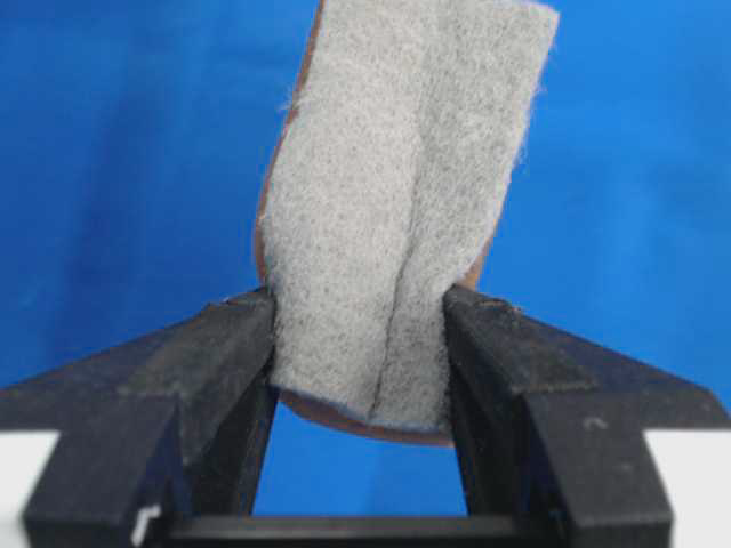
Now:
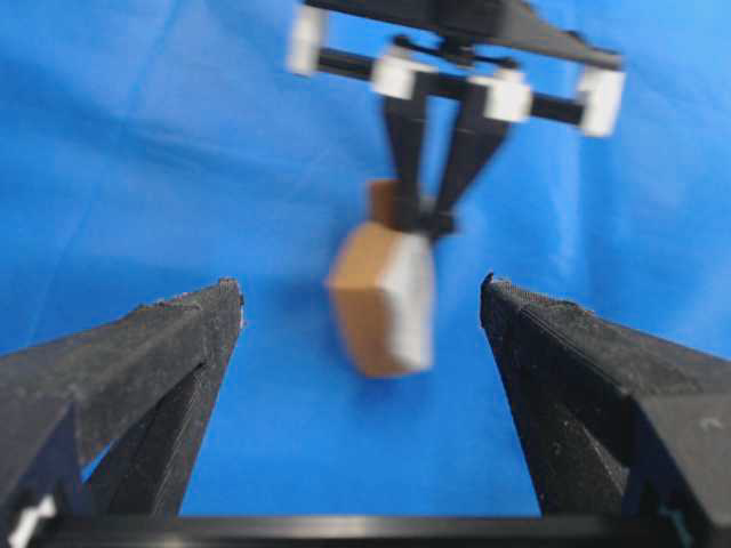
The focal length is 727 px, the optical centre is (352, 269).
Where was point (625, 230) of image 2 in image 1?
out of view
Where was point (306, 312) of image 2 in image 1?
hidden
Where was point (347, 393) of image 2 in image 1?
hidden
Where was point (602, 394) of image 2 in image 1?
on the gripper
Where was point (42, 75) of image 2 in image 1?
out of view
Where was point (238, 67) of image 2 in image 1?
out of view
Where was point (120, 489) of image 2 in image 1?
on the gripper
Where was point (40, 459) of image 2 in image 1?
on the gripper
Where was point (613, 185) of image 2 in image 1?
out of view
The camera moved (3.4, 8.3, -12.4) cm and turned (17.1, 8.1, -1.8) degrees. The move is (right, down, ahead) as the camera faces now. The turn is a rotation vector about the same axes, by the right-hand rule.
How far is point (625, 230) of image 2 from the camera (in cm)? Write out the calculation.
Same point in image 1: out of view, so can't triangulate
Estimated depth ~ 40.7 cm
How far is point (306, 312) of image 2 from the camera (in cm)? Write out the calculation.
Same point in image 1: hidden, so can't triangulate
Estimated depth ~ 36.6 cm
